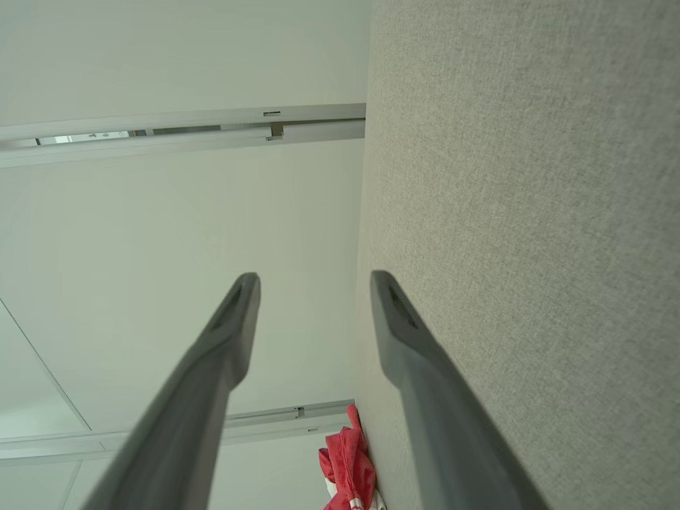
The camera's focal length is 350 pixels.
**Pick the nearer of pixel x=503, y=120 and pixel x=641, y=178.**
Pixel x=641, y=178.

**What is the depth value of pixel x=496, y=228? Round it.**
0.20 m.

**Which one is closer up, pixel x=149, y=172 or pixel x=375, y=435?**
Pixel x=375, y=435.

